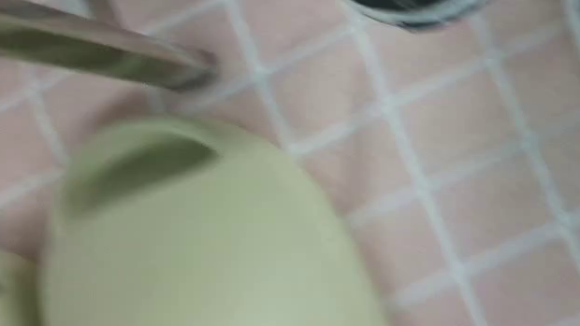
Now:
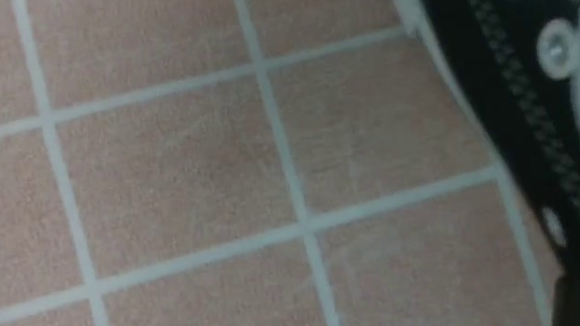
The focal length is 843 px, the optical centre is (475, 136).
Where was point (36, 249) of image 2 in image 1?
[428, 256]
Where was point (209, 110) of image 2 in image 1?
[504, 169]
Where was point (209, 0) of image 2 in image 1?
[494, 107]
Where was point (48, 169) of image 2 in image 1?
[426, 212]
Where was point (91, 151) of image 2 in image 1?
[446, 200]
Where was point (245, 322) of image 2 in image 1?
[542, 284]
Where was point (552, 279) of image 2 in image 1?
out of view
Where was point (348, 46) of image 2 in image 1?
[575, 121]
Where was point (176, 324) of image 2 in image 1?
[506, 288]
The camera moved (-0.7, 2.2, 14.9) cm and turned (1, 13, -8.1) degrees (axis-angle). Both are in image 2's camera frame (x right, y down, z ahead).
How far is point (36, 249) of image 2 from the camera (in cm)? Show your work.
In image 1: (428, 256)
Lens distortion: small
Corrected for the turn = (428, 256) rotated by (-1, -13, 8.1) degrees = (212, 254)
Parallax in x = 212 − 36 = 176 px
Pixels from centre = 212 − 475 = -263 px
Depth = (focal length × move right − pixels from centre × move ahead) / parallax = (843 × (-0.7) − (-263) × 14.9) / 176 = (-590.1 − (-3918.7)) / 176 = 3328.6 / 176 = 18.9 cm
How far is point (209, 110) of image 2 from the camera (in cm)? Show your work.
In image 1: (504, 169)
Lens distortion: small
Corrected for the turn = (504, 169) rotated by (-1, -13, 8.1) degrees = (305, 175)
Parallax in x = 305 − 209 = 96 px
Pixels from centre = 305 − 475 = -170 px
Depth = (focal length × move right − pixels from centre × move ahead) / parallax = (843 × (-0.7) − (-170) × 14.9) / 96 = (-590.1 − (-2533)) / 96 = 1942.9 / 96 = 20.2 cm
